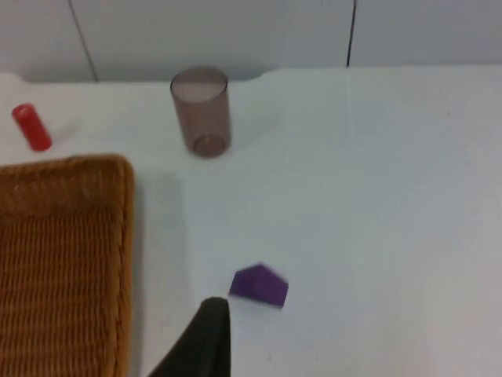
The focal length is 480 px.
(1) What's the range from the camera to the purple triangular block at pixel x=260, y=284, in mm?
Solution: 467 millimetres from the camera.
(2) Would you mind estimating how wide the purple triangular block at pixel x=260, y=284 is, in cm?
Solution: It's about 3.9 centimetres across.
